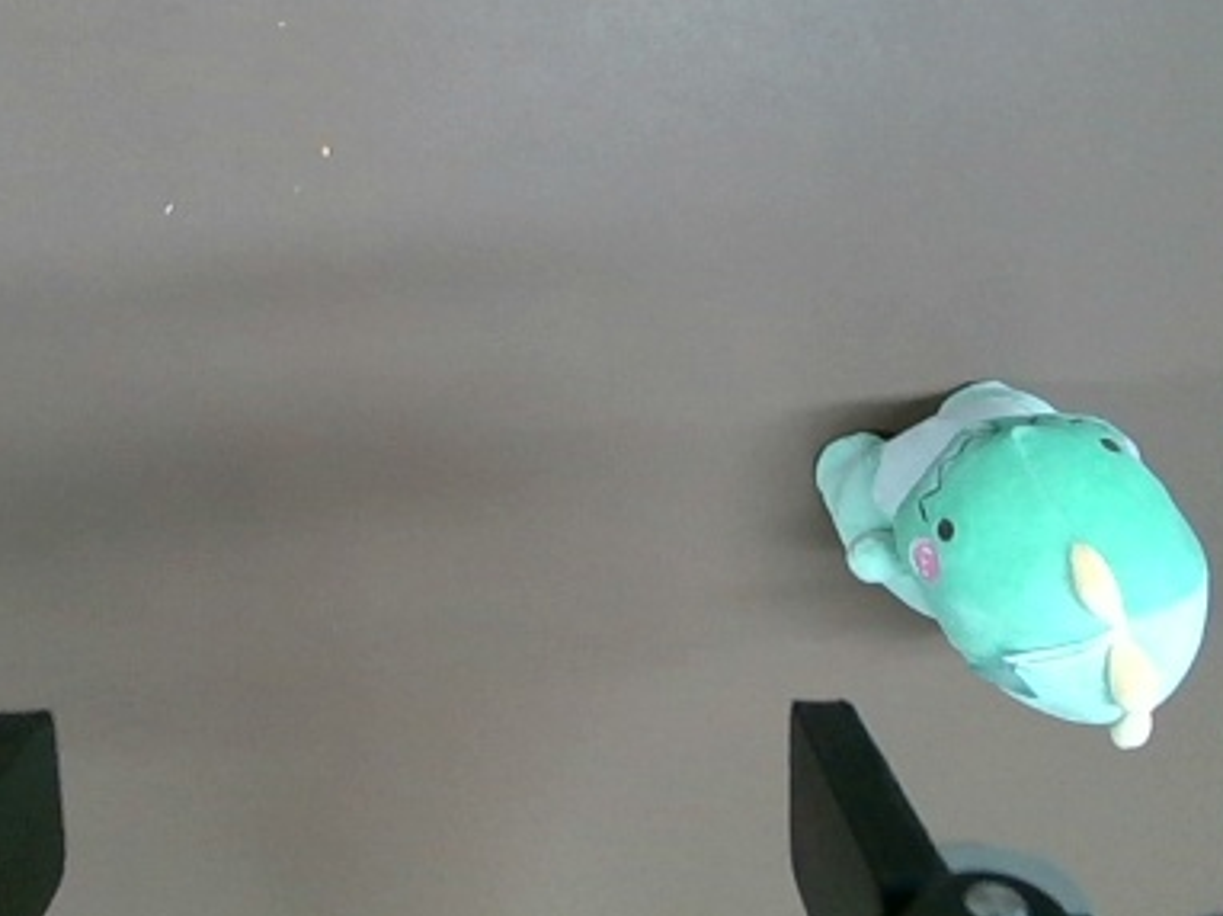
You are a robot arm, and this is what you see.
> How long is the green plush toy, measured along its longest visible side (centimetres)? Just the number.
14.8
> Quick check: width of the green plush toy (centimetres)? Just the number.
9.9
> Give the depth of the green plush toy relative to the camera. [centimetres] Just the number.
43.0
